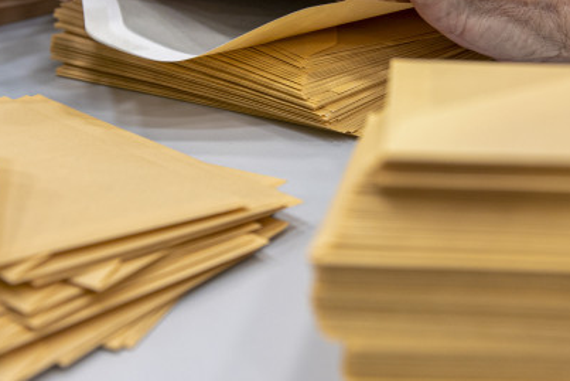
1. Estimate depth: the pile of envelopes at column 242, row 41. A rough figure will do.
54 cm
